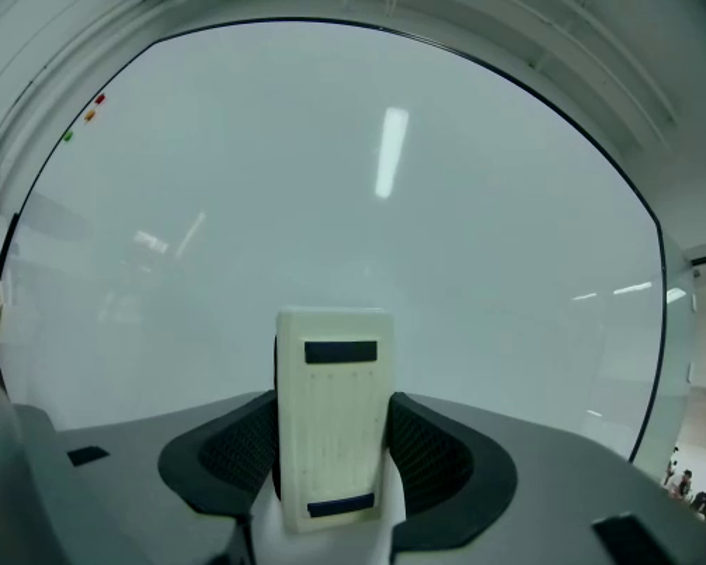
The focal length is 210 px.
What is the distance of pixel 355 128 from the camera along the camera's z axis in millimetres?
152

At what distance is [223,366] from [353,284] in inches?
3.85

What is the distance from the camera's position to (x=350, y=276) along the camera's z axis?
0.13 metres

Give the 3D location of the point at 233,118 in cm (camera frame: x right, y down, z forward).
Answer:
(-11.0, -15.4, 15.3)

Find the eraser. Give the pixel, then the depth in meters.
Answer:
(331, 419), 0.082 meters

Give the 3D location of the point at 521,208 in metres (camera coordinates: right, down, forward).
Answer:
(0.144, -0.063, 0.151)

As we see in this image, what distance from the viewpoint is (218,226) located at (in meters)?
0.13

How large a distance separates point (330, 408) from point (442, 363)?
0.264ft

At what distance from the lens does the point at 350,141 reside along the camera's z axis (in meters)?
0.15

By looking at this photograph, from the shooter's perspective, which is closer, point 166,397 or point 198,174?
point 166,397

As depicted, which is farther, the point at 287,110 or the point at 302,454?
the point at 287,110

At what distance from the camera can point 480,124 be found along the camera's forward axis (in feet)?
0.56

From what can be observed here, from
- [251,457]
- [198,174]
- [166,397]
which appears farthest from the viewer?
[198,174]

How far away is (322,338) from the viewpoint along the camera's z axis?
93mm

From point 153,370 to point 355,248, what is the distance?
16.7 cm

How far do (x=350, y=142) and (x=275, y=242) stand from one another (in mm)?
97

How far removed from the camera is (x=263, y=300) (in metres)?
0.12

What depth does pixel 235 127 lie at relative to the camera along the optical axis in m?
0.15
